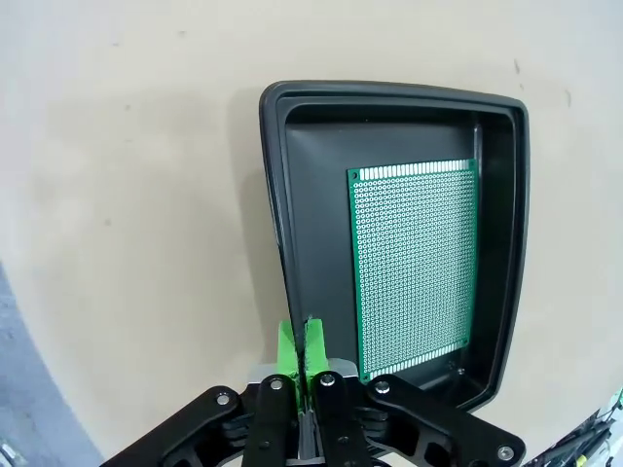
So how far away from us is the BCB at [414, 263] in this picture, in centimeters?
Depth: 17.1 cm.
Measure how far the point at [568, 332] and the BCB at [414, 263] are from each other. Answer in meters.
Around 0.211 m, point to point.
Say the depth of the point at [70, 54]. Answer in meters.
I'd estimate 0.122 m.
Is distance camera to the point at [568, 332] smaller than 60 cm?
Yes.
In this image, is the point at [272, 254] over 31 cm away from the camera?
No.
